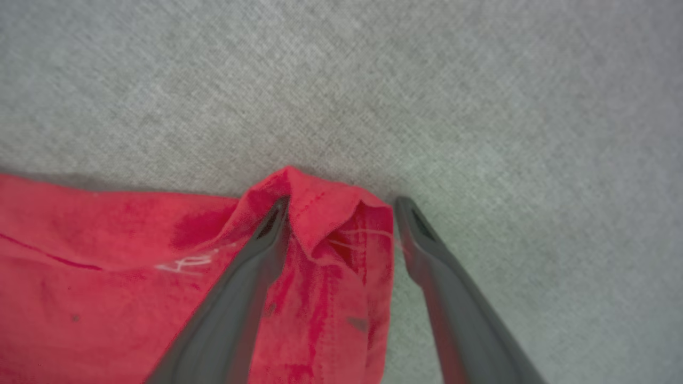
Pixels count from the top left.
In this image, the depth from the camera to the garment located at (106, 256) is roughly 3 inches.
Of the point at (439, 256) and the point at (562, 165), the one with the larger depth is the point at (562, 165).
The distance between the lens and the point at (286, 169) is 3 inches.
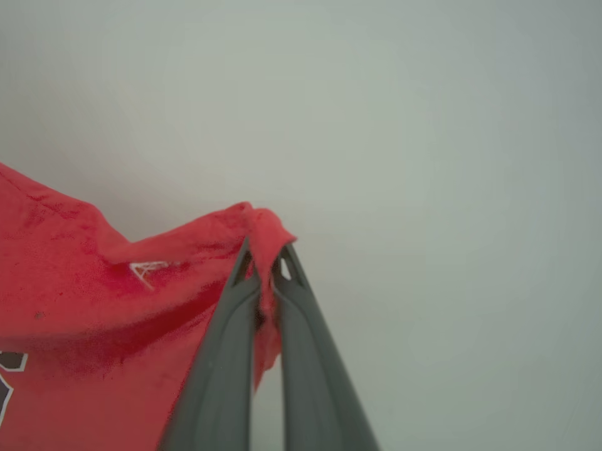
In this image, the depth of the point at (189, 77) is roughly 9 inches.
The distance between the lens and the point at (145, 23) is 9 inches.
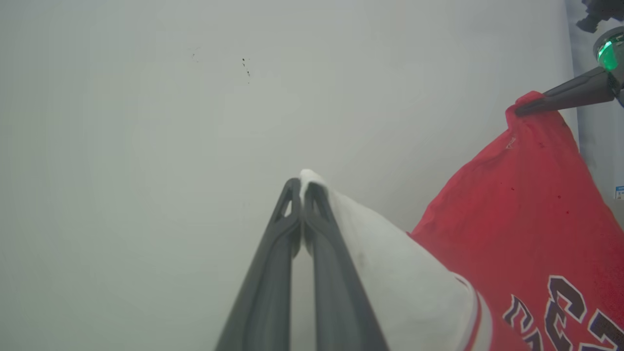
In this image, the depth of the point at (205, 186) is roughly 18 inches.
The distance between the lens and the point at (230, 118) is 17 inches.
